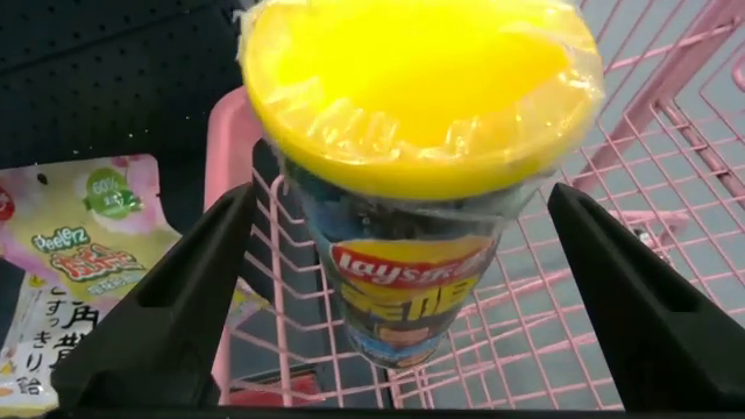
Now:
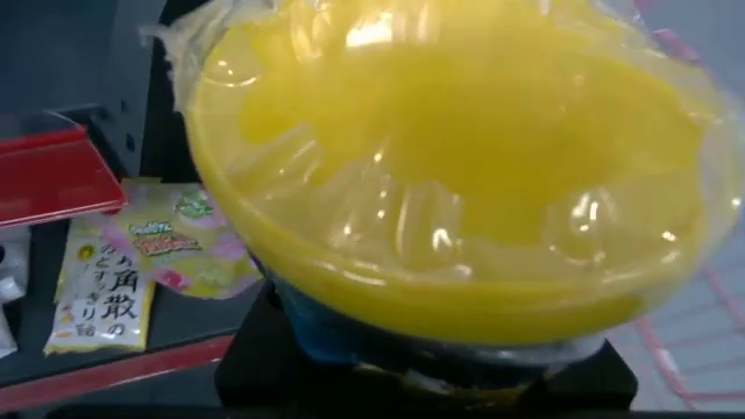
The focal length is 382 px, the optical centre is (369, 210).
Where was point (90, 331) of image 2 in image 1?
[33, 387]
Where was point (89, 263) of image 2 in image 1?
[42, 290]
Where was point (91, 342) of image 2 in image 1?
[38, 403]
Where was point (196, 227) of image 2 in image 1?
[122, 233]
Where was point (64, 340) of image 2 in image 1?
[5, 399]
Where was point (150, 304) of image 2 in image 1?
hidden
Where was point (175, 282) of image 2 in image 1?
hidden
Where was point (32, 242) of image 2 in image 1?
out of view
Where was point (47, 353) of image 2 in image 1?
out of view
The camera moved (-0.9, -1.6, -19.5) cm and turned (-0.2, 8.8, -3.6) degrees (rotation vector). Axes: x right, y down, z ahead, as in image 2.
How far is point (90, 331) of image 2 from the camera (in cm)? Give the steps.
Match in image 1: (33, 387)
Lens distortion: small
Without the rotation = (33, 387) rotated by (0.2, -8.8, 3.6) degrees = (-101, 389)
Disparity in x = -101 − 90 = -191 px
Pixels from centre = -101 − 369 = -470 px
Depth = (focal length × move right − pixels from centre × move ahead) ÷ disparity = (382 × (-0.9) − (-470) × (-19.5)) ÷ (-191) = (-343.8 − 9165) ÷ (-191) = -9508.8 ÷ (-191) = 49.8 cm
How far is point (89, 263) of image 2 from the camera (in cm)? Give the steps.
Match in image 1: (42, 290)
Lens distortion: small
Without the rotation = (42, 290) rotated by (0.2, -8.8, 3.6) degrees = (-81, 276)
Disparity in x = -81 − 89 = -170 px
Pixels from centre = -81 − 369 = -450 px
Depth = (focal length × move right − pixels from centre × move ahead) ÷ disparity = (382 × (-0.9) − (-450) × (-19.5)) ÷ (-170) = (-343.8 − 8775) ÷ (-170) = -9118.8 ÷ (-170) = 53.6 cm
